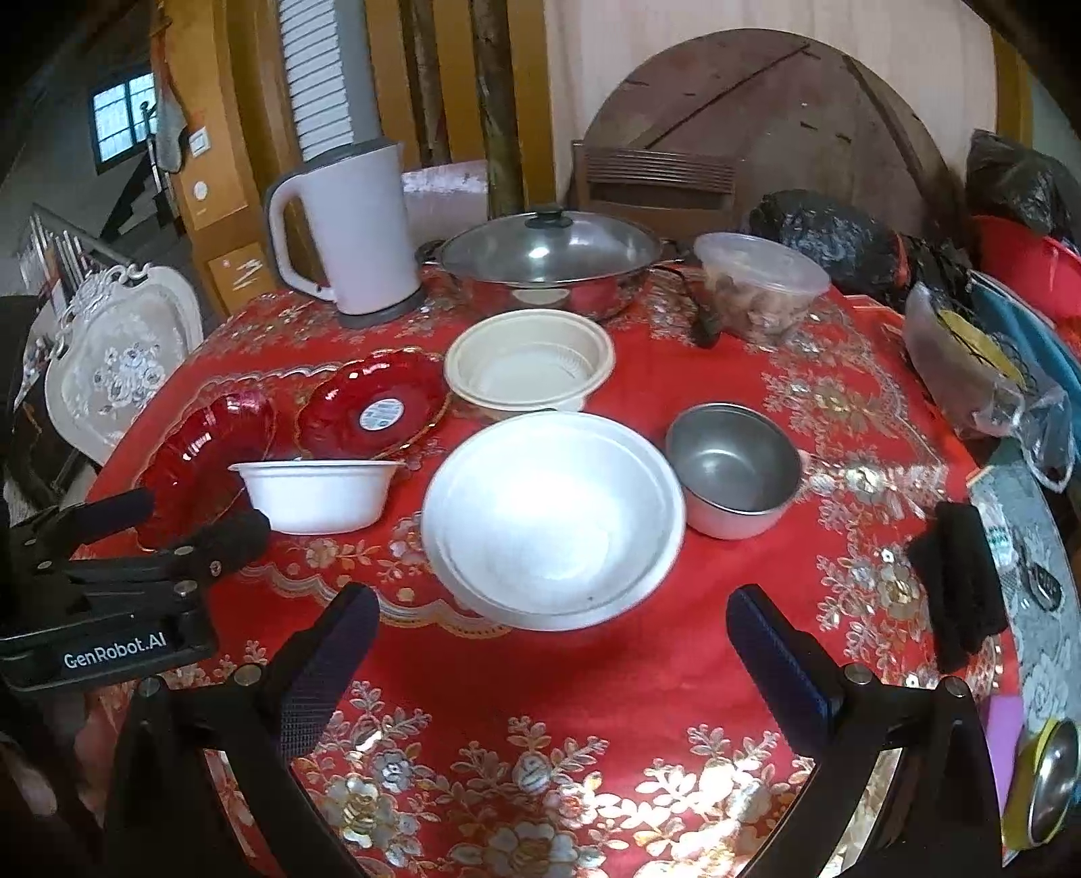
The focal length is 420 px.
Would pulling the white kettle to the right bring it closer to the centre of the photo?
yes
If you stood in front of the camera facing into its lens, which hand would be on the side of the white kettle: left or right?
right
